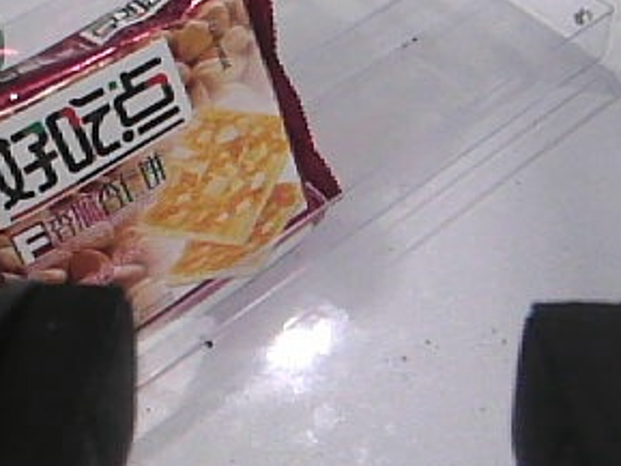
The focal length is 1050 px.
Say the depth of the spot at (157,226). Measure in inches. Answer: 15.6 in
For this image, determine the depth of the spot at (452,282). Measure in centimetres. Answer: 44.7 cm
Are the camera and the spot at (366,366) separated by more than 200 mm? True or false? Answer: True
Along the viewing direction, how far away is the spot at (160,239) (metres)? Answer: 0.399 m
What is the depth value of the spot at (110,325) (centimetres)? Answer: 10.9 cm
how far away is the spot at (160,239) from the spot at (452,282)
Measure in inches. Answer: 5.0 in
